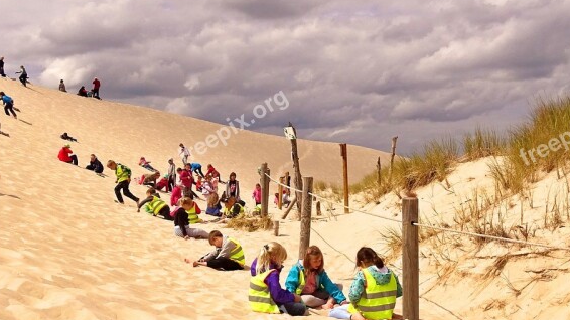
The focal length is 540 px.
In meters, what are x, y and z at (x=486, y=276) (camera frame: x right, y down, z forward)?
(2.33, 1.35, 6.36)

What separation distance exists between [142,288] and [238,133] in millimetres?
39889

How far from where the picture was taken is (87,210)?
10187mm

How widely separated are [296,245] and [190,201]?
2212mm

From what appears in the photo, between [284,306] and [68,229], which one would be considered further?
[68,229]

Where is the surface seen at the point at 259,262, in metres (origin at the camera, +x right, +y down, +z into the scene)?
(-0.26, 1.04, 5.47)

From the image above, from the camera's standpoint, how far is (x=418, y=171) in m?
10.7

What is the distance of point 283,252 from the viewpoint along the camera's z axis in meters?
5.46

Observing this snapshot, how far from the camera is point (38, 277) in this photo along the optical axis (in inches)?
167

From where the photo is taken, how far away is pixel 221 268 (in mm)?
7604

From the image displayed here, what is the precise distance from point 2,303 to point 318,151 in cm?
4442

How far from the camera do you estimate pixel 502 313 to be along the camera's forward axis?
19.1 feet

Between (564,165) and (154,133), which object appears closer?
(564,165)

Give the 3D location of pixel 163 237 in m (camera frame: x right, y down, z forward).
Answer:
(-2.15, 1.38, 9.47)

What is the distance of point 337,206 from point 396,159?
217 centimetres

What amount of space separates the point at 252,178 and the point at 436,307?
24918 millimetres

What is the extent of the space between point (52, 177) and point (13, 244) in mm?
7855

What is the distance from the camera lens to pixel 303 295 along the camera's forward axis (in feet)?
20.0

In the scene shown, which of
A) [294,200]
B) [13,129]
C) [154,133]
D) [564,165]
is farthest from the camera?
[154,133]

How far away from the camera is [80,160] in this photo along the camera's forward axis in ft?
62.6

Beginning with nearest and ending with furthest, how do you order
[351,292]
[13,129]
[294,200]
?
[351,292] < [294,200] < [13,129]

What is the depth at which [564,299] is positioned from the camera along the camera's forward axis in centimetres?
549

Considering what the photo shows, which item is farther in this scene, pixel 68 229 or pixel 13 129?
pixel 13 129
